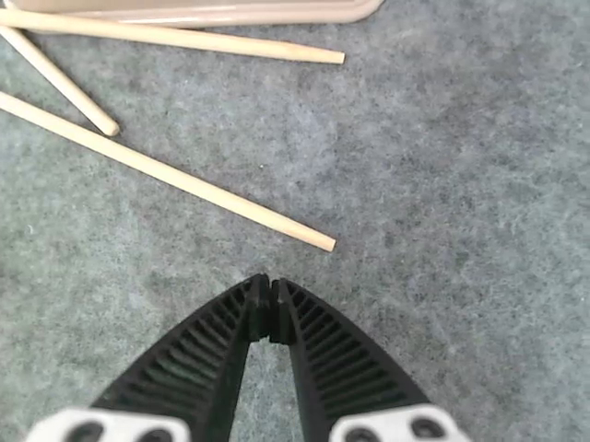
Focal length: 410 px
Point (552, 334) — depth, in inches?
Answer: About 5.4 inches
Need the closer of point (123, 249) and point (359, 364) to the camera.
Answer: Point (359, 364)
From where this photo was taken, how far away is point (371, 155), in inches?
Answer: About 5.8 inches
